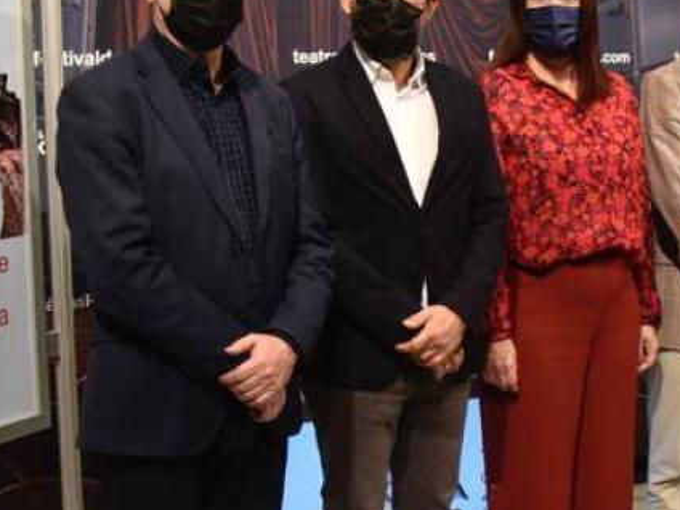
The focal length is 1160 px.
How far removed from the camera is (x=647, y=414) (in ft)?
12.4

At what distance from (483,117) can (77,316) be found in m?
1.44

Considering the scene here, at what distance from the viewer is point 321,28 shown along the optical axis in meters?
3.25

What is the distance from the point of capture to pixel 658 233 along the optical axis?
258 centimetres

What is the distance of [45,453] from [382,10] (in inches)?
65.7

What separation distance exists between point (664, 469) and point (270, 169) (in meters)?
1.25

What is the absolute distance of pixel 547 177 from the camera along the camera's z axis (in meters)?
2.28

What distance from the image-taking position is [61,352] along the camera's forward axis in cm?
224

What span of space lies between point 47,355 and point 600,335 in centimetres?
110

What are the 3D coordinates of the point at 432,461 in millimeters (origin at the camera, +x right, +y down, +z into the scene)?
(186, 405, 2292)

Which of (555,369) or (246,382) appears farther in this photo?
(555,369)

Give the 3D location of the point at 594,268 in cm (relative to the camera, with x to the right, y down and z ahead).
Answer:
(52, 3, 232)

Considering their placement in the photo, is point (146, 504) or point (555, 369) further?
point (555, 369)

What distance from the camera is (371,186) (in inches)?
84.3

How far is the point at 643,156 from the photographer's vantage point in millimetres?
2474

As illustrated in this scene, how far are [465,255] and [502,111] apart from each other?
1.07 feet

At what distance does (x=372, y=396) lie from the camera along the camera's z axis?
2.21 m

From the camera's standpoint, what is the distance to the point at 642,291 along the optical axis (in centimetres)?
243

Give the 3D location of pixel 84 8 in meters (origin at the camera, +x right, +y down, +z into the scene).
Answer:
(-0.64, -0.62, 2.97)

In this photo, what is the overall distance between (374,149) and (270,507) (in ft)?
2.20
